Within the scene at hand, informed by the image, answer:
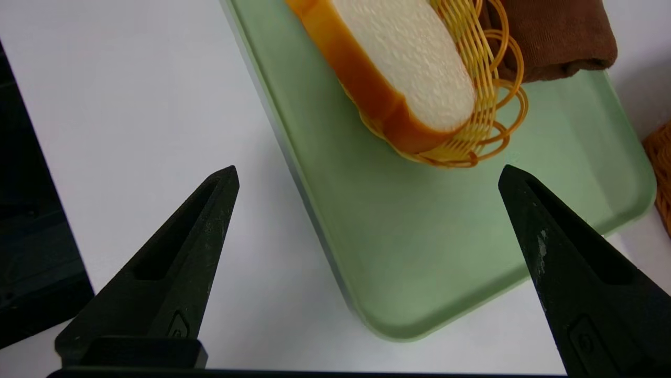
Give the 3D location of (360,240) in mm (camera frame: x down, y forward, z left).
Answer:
(34, 236, -15)

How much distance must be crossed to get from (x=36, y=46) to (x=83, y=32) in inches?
1.14

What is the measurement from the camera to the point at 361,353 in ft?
0.741

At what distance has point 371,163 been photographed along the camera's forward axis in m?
0.246

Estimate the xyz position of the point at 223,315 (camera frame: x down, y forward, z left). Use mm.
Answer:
(79, 215, 73)

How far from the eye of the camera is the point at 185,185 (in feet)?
0.730

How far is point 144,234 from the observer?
214 mm

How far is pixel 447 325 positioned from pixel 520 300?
61 mm

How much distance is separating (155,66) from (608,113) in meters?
0.360

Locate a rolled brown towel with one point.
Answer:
(556, 37)

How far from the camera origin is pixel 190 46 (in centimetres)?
23.7

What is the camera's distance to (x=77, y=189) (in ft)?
0.692

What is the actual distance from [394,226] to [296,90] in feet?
0.392

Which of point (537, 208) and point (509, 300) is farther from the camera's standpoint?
point (509, 300)

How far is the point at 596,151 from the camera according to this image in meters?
0.282

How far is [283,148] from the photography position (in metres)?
0.237

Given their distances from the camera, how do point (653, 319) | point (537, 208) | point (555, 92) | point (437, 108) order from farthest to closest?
point (555, 92), point (437, 108), point (537, 208), point (653, 319)

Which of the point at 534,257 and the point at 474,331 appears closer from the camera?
the point at 534,257
